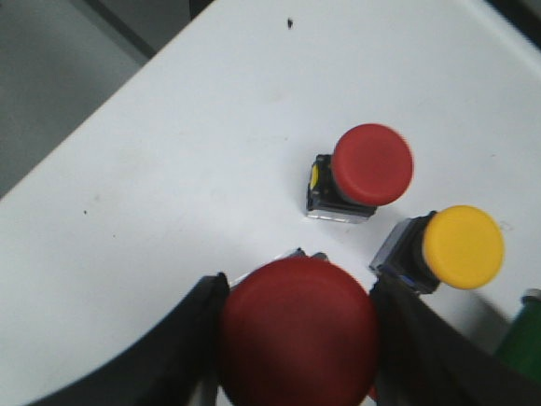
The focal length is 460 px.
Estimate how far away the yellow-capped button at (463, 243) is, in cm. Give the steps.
Actual size ≈ 3.8 cm
Edges: (463, 205), (463, 288)
Size in the image = 288 - 205 = 83 px
Depth = focal length * actual size / size in the image = 460 * 3.8 / 83 = 21.1 cm
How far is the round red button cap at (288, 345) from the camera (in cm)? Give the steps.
Actual size ≈ 3.8 cm
Edges: (218, 345), (378, 345)
Size in the image = 378 - 218 = 160 px
Depth = focal length * actual size / size in the image = 460 * 3.8 / 160 = 10.9 cm
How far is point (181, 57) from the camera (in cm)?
27.9
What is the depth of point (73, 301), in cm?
24.5
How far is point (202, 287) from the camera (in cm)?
11.6
